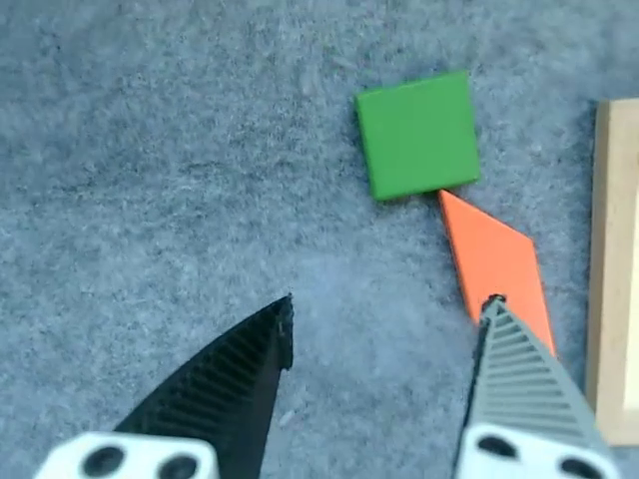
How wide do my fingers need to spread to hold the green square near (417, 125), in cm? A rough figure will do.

3 cm

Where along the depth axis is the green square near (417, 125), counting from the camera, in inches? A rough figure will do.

5 in

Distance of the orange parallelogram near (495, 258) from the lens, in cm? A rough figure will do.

15 cm

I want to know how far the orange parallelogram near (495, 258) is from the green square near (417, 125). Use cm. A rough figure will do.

5 cm

